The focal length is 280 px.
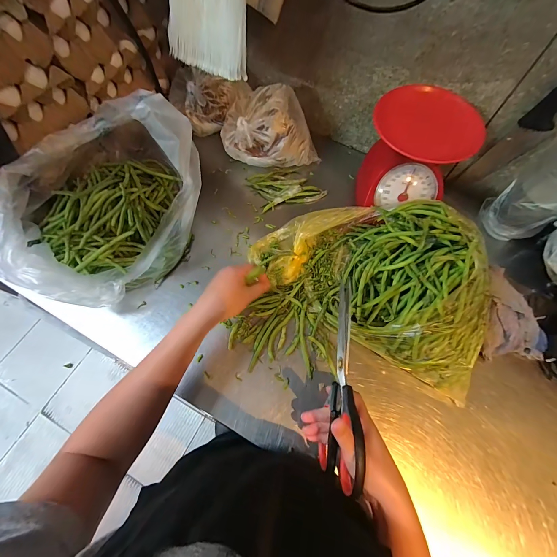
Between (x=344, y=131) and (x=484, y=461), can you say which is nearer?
(x=484, y=461)

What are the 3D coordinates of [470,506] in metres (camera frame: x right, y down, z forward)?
(0.259, 0.309, 0.370)

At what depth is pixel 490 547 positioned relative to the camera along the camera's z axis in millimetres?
351

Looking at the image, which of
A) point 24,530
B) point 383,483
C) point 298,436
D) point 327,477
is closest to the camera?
point 24,530

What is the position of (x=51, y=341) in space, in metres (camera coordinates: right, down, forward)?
(-1.037, 0.290, 1.277)

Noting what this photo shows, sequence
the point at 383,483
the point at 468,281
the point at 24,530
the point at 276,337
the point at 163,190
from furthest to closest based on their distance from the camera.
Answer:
the point at 163,190
the point at 276,337
the point at 468,281
the point at 383,483
the point at 24,530

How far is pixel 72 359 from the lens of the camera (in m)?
1.23

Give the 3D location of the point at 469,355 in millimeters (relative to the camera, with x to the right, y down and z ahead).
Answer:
(262, 105, 374)

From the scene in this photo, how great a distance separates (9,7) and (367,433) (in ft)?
2.23

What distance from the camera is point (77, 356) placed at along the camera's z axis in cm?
124.0

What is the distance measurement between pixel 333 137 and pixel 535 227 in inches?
16.42

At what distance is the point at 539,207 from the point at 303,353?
437mm

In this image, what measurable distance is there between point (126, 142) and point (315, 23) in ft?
1.29

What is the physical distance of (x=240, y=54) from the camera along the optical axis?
354 mm

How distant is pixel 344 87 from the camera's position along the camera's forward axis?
1.728ft

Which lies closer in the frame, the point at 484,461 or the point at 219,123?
the point at 484,461

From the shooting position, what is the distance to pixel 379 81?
48.7 centimetres

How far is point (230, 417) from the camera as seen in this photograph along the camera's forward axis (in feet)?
1.30

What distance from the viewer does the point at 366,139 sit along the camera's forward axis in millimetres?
586

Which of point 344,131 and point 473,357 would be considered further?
point 344,131

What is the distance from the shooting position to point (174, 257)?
460 mm

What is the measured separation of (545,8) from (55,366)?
1.74 metres

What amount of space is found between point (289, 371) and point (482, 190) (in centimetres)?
50.9
